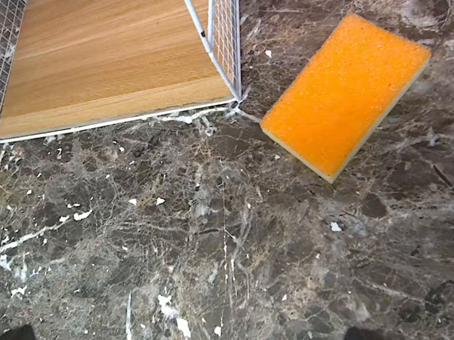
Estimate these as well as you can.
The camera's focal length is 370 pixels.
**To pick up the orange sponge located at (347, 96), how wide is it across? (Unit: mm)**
Roughly 70 mm.

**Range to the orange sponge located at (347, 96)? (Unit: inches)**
The orange sponge located at (347, 96) sits about 11.3 in away.

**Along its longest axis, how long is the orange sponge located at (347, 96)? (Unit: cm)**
Somewhere around 11.8 cm.

